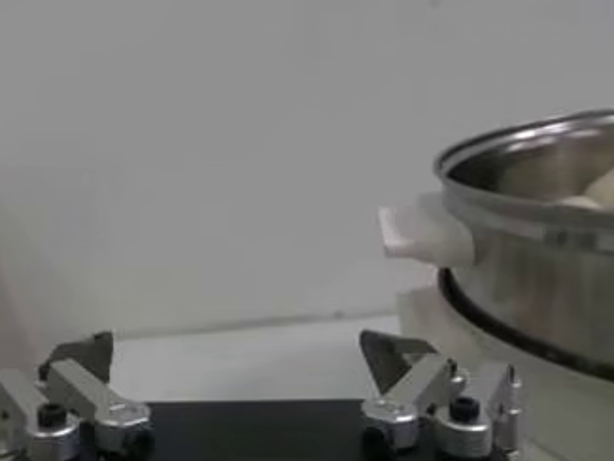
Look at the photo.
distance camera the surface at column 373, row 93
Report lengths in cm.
Depth: 65.7 centimeters.
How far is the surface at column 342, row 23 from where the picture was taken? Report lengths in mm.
Looks like 636 millimeters.
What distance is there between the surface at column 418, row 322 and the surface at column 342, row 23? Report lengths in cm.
Just about 36.4 centimeters.
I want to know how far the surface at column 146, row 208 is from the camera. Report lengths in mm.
Estimated at 687 millimeters.
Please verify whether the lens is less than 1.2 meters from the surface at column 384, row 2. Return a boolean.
True
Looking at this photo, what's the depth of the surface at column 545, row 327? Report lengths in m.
Depth: 0.299 meters.
